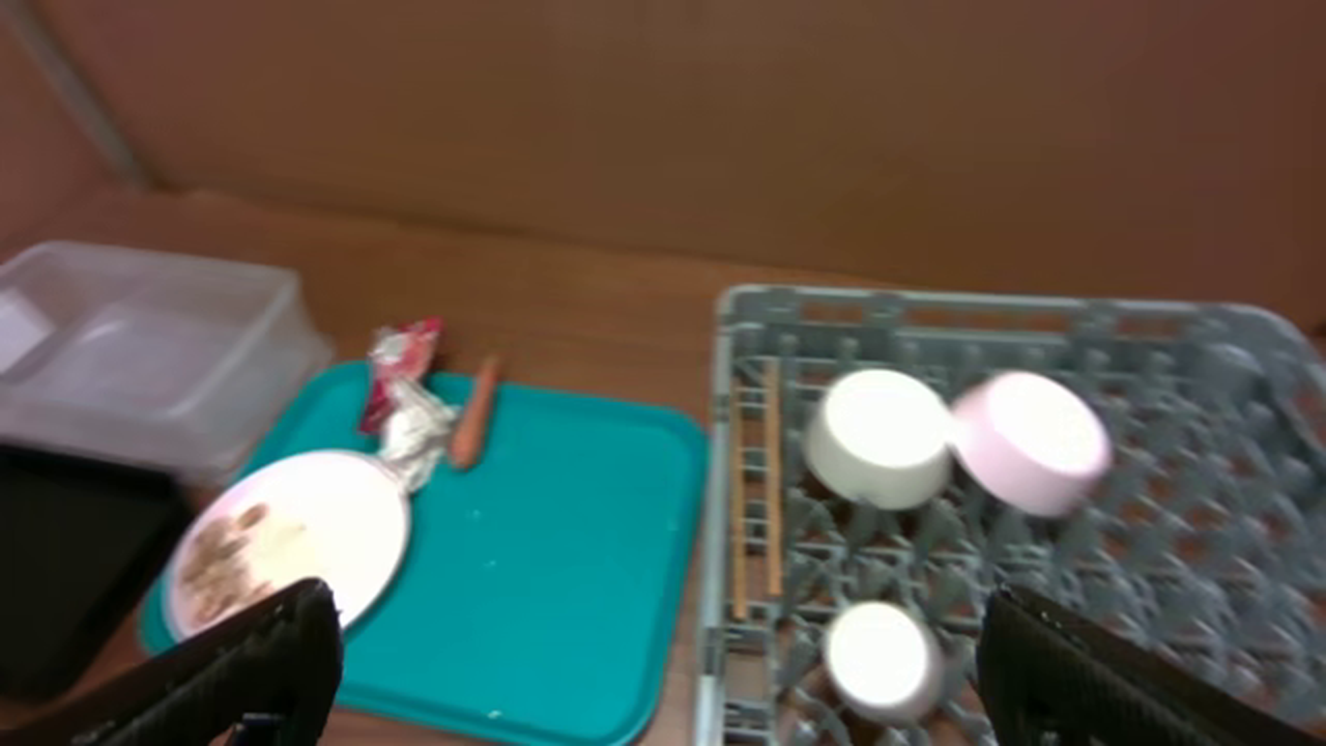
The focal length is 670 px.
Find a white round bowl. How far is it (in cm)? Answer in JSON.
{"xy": [881, 423], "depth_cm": 51.7}
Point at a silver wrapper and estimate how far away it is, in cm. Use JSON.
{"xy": [417, 432], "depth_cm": 60.0}
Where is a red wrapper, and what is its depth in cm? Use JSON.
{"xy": [402, 351], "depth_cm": 67.1}
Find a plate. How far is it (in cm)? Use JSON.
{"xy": [328, 490], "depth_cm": 59.4}
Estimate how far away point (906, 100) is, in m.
0.624
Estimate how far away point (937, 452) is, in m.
0.502
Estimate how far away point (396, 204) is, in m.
0.874
